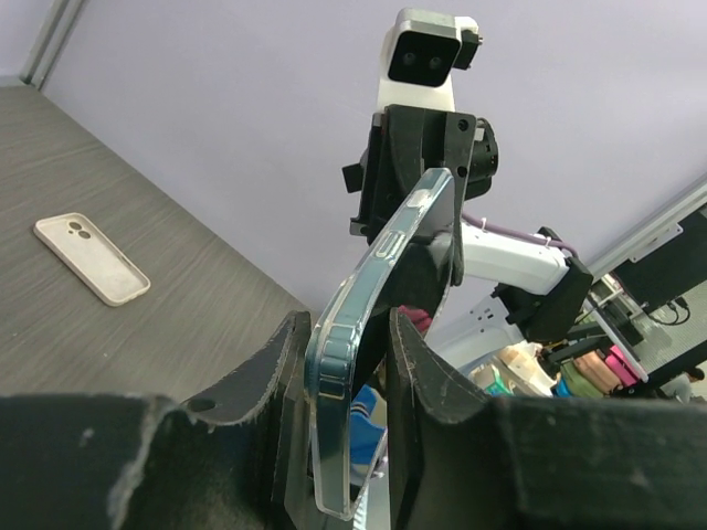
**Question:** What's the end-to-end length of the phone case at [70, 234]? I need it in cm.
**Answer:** 15.1 centimeters.

